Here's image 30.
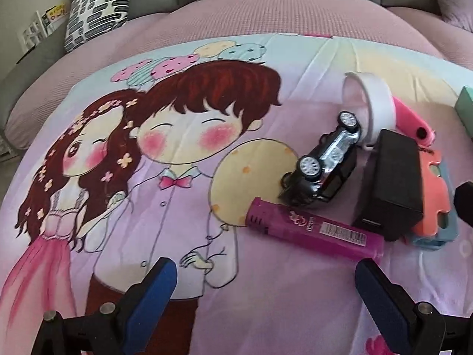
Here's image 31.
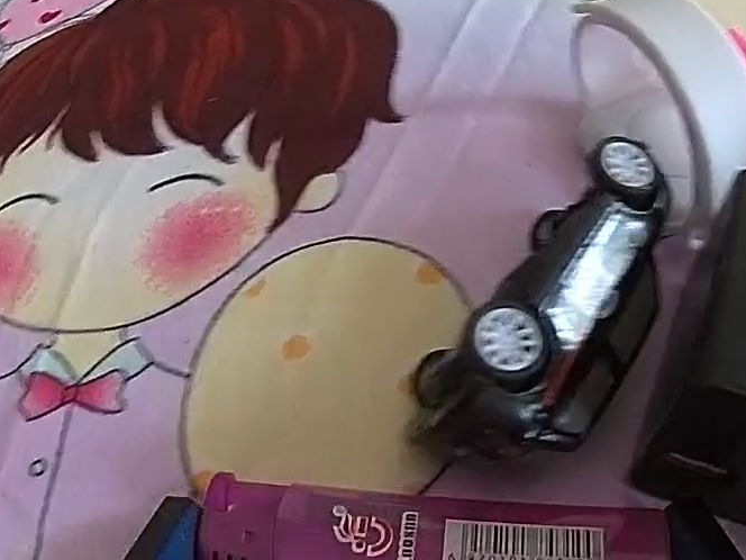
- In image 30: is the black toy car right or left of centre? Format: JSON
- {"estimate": "right"}
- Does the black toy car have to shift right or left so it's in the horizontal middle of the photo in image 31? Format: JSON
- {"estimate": "left"}
